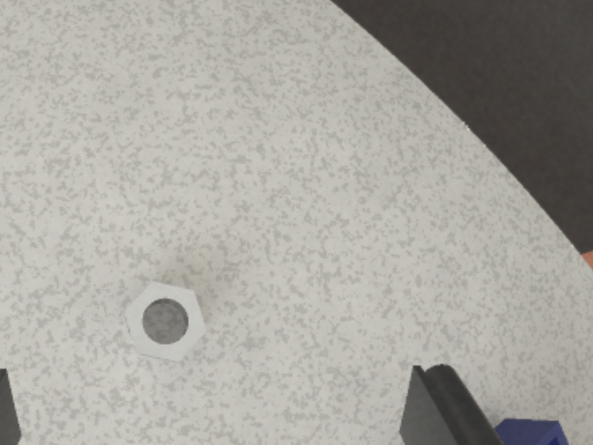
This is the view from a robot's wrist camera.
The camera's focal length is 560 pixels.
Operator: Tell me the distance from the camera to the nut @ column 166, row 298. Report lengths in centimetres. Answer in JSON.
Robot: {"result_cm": 28.3}
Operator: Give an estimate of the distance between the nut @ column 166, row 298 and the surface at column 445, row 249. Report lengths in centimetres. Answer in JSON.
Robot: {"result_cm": 18.9}
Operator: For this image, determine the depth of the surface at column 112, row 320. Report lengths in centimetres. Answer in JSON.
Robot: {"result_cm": 29.1}
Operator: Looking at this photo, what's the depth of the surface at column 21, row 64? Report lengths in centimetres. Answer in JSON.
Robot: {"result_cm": 31.4}
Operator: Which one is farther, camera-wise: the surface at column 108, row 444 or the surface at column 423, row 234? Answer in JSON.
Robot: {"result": "surface at column 423, row 234"}
